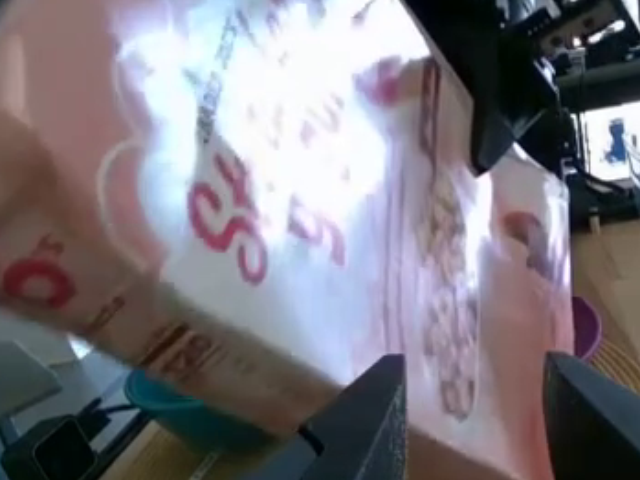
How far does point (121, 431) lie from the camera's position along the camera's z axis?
520mm

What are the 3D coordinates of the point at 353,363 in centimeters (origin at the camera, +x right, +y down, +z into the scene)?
(0.9, 3.2, 15.1)

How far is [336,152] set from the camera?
0.623ft

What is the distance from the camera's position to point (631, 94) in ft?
3.110

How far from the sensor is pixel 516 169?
32.9 cm

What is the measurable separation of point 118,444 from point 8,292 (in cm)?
43.8

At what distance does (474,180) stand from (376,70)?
0.086 m

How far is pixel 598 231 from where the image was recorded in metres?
0.673

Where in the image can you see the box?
(281,220)

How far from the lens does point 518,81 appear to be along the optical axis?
13.46 inches

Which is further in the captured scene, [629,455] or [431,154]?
[431,154]

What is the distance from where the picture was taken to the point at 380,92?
0.769ft

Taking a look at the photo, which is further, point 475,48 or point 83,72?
point 475,48

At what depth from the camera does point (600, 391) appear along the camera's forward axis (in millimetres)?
80

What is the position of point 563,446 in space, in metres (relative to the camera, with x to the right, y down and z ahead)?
(0.037, 0.031, 0.085)

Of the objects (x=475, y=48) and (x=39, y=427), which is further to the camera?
(x=39, y=427)

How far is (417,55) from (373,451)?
0.793 feet

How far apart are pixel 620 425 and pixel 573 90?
1.020m
